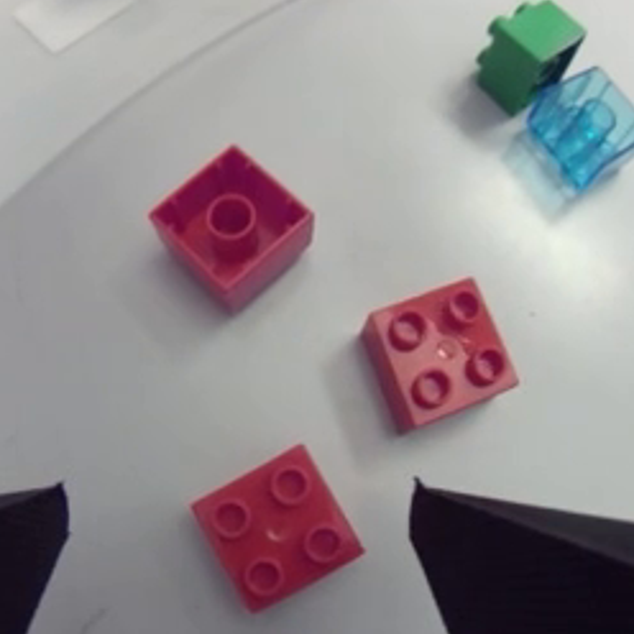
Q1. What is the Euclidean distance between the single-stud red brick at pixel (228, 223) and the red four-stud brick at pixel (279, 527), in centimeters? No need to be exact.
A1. 8 centimeters

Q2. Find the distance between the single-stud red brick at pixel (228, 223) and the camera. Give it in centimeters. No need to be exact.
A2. 16 centimeters

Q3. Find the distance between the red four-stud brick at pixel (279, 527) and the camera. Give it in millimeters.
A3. 133 millimeters

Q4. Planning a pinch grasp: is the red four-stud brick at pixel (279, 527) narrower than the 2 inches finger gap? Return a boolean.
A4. true

